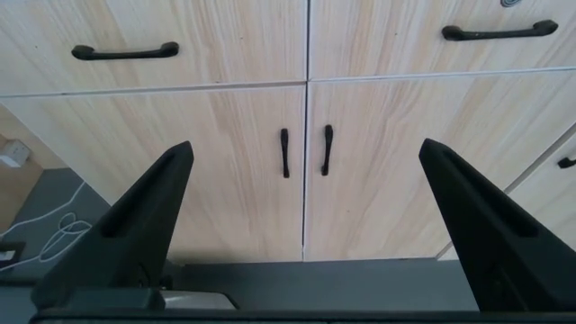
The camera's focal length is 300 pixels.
What's the distance to the surface at [524, 127] from the camera position (centimetres)? No need to be exact. 56 cm
How far does the surface at [112, 163] lie from the point of view of this shot (centimetres)? No need to be exact. 59 cm
Give an estimate of the distance between the surface at [274, 229] and the surface at [534, 119]. Answer in centimetres. No need to be exact. 71 cm
